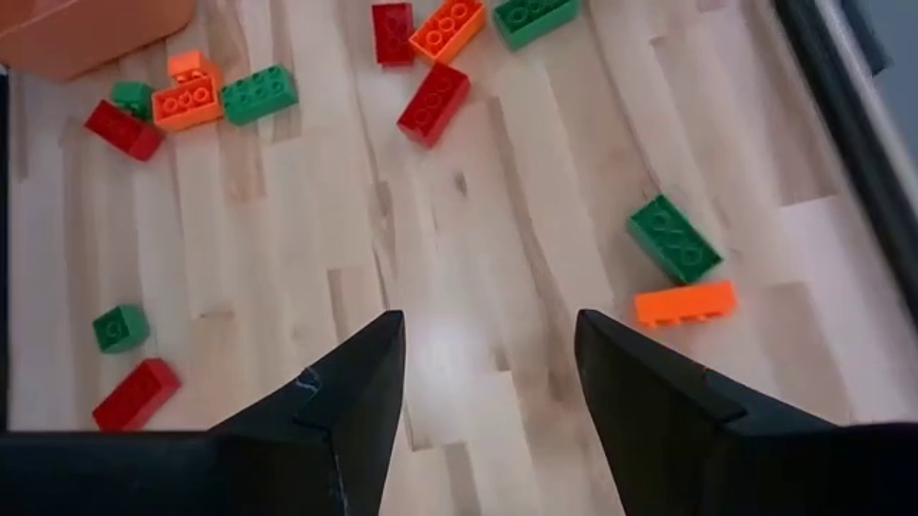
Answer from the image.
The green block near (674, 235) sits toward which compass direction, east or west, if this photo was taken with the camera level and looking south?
west
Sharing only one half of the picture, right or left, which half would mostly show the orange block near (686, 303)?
right
